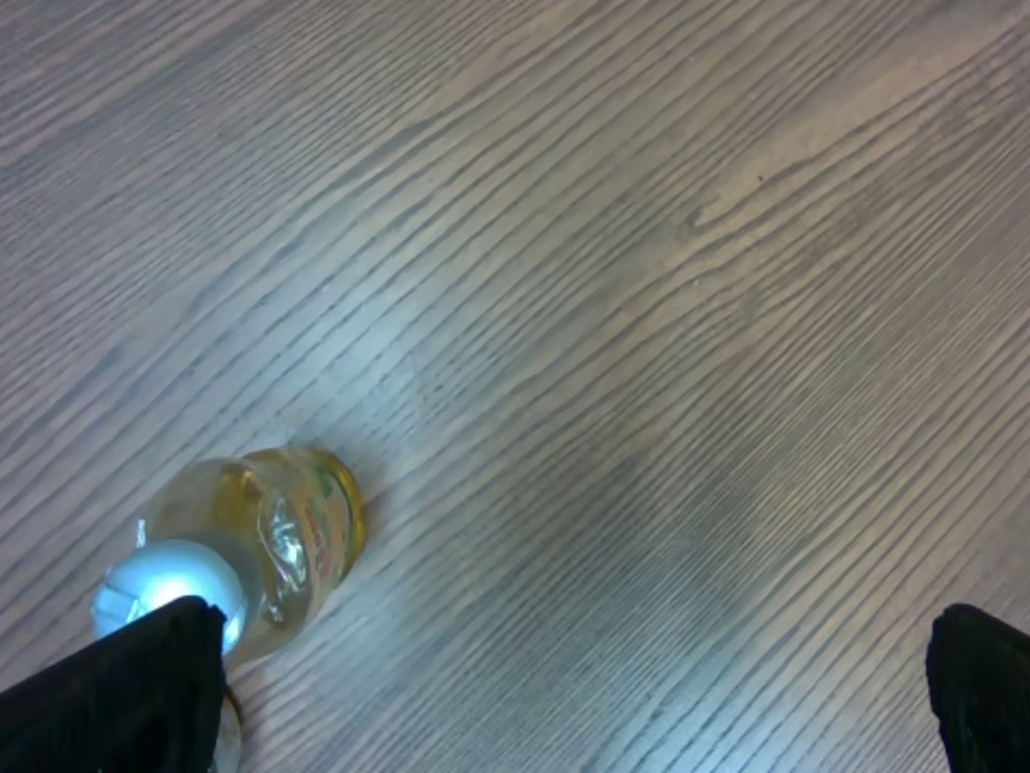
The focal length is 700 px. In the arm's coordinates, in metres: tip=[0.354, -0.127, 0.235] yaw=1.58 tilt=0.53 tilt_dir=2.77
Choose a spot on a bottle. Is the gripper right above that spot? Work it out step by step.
Bottle: pixel (249, 527)
Going straight down, the gripper lands at: (485, 482)
Error right in the picture ≈ -0.075 m
Error up in the picture ≈ -0.002 m
Picture right, in the arm's axes = (cos(yaw), sin(yaw)) = (cos(1.58), sin(1.58)) = (-0.009, 1.000)
Picture up, in the arm's axes = (-sin(yaw), cos(yaw)) = (-1.000, -0.009)
Move = error right × picture right + error up × picture up = -0.075 × (-0.009, 1.000) + (-0.002) × (-1.000, -0.009) = (0.003, -0.075) m
Goal = tip + move = (0.354, -0.127) + (0.003, -0.075) = (0.357, -0.202) m
Distance to move = √(0.003² + (-0.075)²) = 0.075 m
Lined up (within 0.02 m)? 0.075 ≥ 0.02, so no
